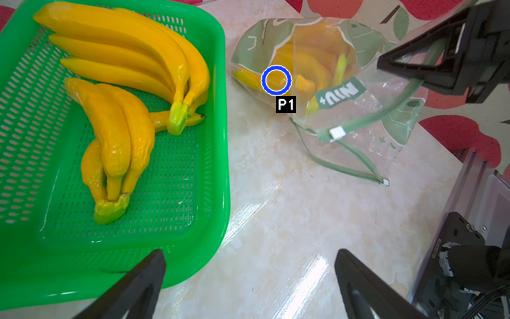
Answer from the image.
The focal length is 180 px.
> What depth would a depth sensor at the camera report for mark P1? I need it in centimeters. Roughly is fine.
30
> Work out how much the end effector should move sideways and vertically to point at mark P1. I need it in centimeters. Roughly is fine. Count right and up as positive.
(4, 6)
